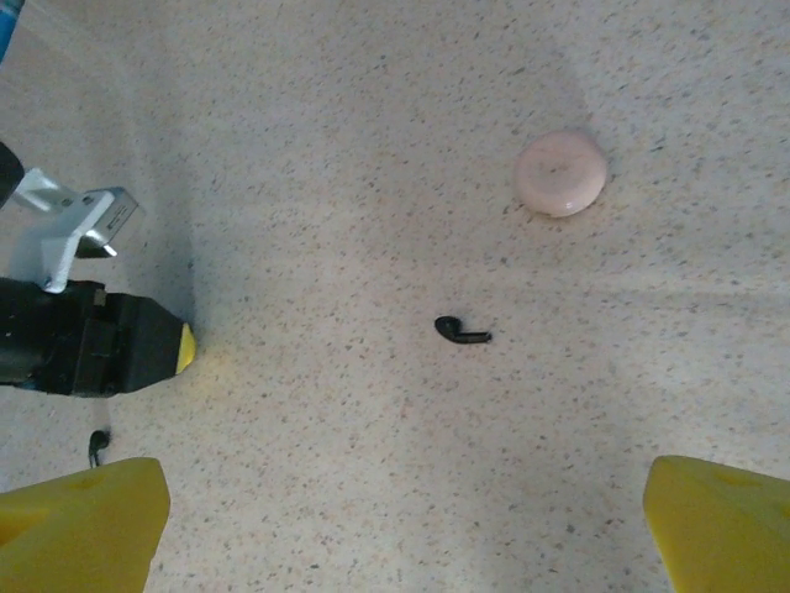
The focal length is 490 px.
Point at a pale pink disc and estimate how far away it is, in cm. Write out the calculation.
Location: (562, 173)
Edge pixels: (515, 174), (607, 174)
Span in the image = 607 − 515 = 92 px
Physical span ≈ 4.9 cm
Distance from the camera = focal length × physical span ÷ span in the image = 490 × 4.9 ÷ 92 = 26.1 cm
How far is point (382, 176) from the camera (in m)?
0.334
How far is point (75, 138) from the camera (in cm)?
51.7
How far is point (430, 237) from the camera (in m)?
0.306
